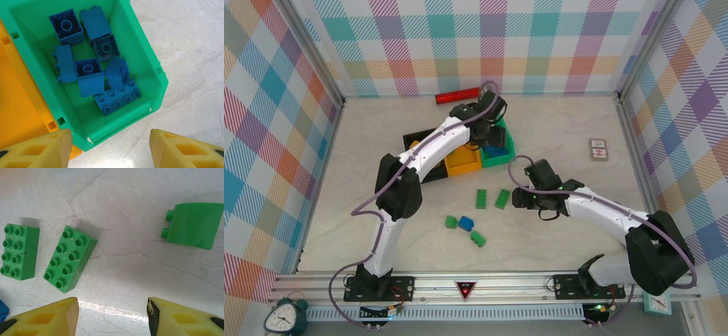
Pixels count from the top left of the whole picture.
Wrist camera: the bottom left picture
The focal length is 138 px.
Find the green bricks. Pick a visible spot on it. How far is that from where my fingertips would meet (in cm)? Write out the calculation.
Where the fingertips would meet: pixel (112, 304), depth ~ 9.3 cm
Green bricks: pixel (19, 252), depth ~ 15.7 cm
Forward = object depth - fingertip depth = 15.7 - 9.3 = 6.4 cm
Right of the fingertips ~ -10.6 cm
Down from the fingertips ~ -3.5 cm
Straight-line distance = sqrt(forward**2 + right**2 + down**2) = sqrt(6.4**2 + (-10.6)**2 + (-3.5)**2) = 12.9 cm
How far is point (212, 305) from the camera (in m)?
0.120
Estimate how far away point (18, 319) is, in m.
0.063
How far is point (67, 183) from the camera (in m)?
0.158
